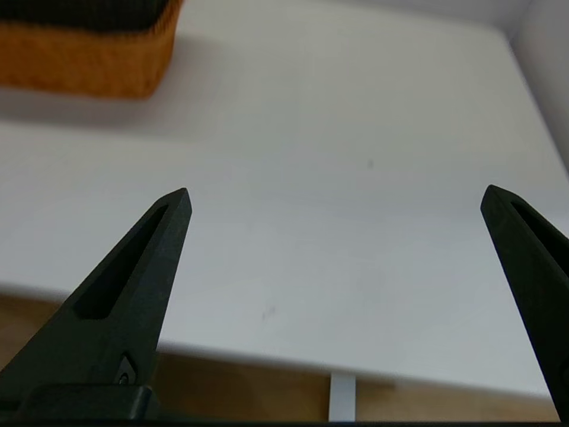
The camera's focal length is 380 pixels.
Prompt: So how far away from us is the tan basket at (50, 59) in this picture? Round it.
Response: 0.35 m

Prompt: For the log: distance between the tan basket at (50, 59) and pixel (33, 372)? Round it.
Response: 0.37 m

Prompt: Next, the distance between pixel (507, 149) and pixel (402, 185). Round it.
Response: 0.14 m

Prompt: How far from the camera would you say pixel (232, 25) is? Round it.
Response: 0.49 m

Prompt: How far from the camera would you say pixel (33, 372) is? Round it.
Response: 0.07 m

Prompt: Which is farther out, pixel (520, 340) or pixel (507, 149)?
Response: pixel (507, 149)

